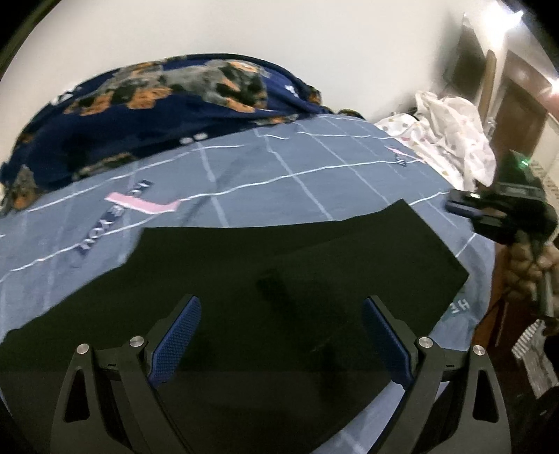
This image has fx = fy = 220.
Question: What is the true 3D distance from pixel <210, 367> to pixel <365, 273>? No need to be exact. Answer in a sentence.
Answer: Going straight from pixel <210, 367> to pixel <365, 273> covers 17 centimetres.

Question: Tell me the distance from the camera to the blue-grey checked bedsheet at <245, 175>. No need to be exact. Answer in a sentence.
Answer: Judging by eye, the blue-grey checked bedsheet at <245, 175> is 30 centimetres from the camera.

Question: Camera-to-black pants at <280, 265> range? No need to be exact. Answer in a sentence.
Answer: In this image, the depth of the black pants at <280, 265> is roughly 20 centimetres.

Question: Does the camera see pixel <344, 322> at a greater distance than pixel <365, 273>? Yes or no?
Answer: no

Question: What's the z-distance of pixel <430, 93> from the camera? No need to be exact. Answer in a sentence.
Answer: Pixel <430, 93> sits 79 centimetres from the camera.

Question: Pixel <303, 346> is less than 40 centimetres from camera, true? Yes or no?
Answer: yes

